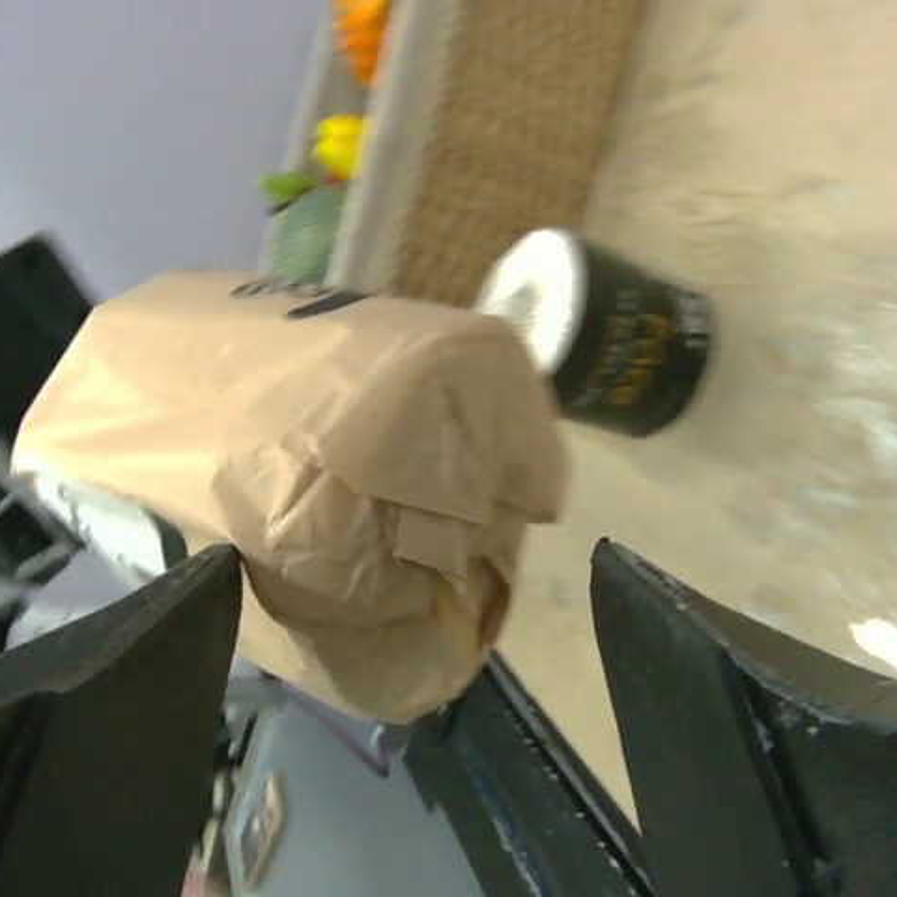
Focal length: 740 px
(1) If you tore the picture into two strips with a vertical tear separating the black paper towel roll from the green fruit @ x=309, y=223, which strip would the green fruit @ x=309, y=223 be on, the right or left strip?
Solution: left
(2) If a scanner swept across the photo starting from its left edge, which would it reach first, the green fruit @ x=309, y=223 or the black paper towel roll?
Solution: the green fruit
